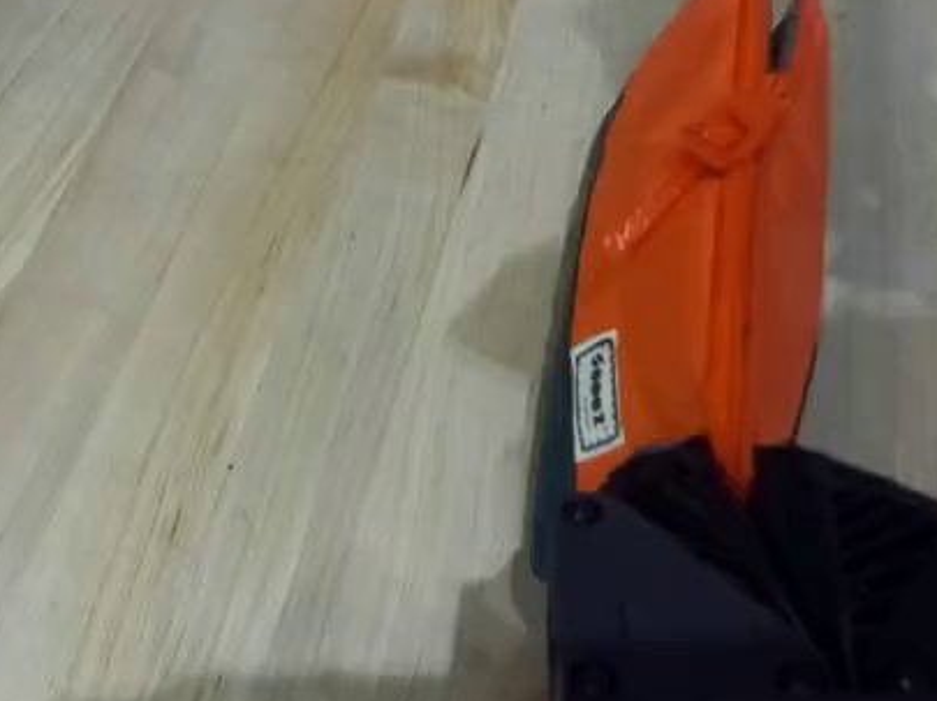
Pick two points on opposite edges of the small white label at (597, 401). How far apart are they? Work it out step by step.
Real size ≈ 3.3 cm
Endpoints: (596, 337), (599, 454)
Apparent size = sqrt((599 - 596)^2 + (454 - 337)^2) = 117 px
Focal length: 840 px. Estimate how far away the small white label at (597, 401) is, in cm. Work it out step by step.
Depth = focal length * real size / apparent size = 840 * 3.3 / 117 = 23.7 cm
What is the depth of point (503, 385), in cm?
30.0
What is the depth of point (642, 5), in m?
0.385
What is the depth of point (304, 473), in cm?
27.7
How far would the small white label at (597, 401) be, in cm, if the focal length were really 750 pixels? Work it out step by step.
Depth = focal length * real size / apparent size = 750 * 3.3 / 117 = 21.2 cm
